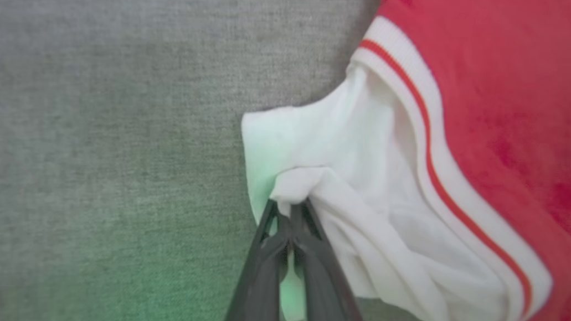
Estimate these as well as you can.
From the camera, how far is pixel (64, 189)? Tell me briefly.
From the viewpoint of this photo, pixel (64, 189) is 9.1 cm away.
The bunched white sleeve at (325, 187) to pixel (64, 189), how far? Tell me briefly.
Pixel (64, 189) lies at a distance from the bunched white sleeve at (325, 187) of about 8.8 cm.
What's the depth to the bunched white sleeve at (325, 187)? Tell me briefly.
The bunched white sleeve at (325, 187) has a depth from the camera of 8.6 cm.
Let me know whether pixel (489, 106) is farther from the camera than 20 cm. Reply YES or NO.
NO
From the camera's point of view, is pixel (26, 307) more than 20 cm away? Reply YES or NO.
NO
